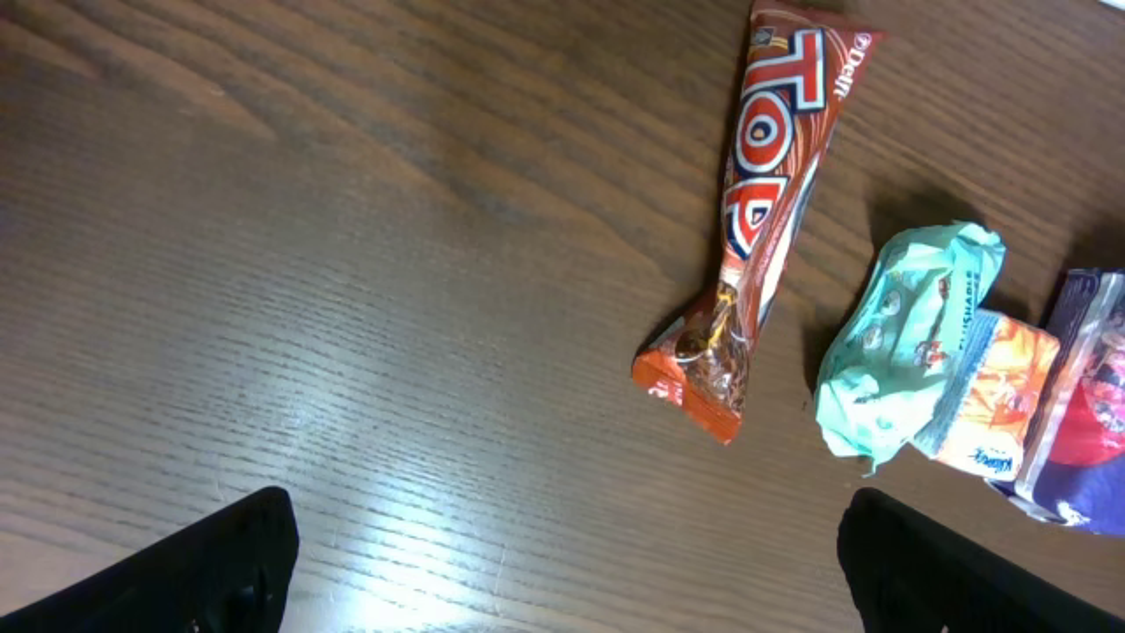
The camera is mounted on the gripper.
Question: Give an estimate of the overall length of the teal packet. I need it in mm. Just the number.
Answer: 111

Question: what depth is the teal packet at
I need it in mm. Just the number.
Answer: 242

